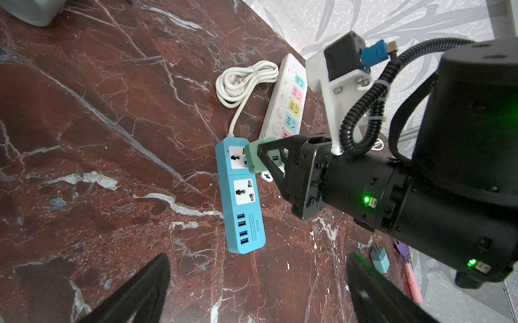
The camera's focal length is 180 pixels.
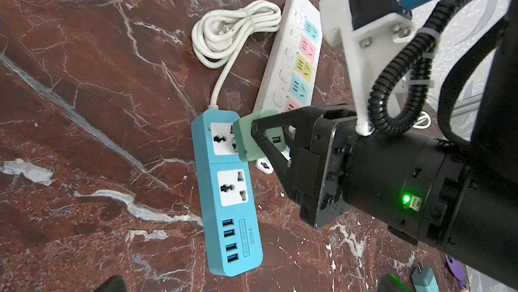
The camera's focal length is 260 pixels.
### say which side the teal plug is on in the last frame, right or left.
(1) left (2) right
(2) right

